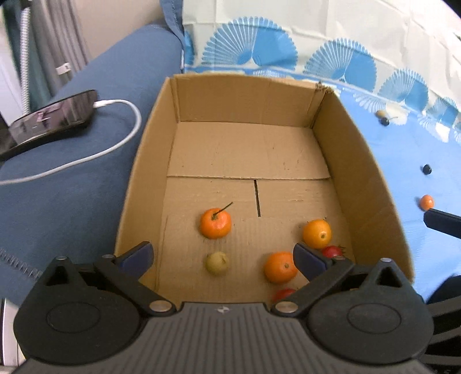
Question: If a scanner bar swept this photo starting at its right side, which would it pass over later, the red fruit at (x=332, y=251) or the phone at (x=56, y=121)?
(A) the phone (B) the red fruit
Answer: (A) the phone

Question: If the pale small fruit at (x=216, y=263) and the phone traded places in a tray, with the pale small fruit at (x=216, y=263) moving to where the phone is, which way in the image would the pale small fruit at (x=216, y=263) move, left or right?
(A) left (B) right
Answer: (A) left

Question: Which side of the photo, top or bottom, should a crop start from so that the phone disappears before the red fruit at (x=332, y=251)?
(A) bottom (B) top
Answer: (B) top

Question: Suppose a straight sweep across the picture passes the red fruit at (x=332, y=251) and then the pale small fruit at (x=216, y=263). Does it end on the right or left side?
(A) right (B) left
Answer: (B) left

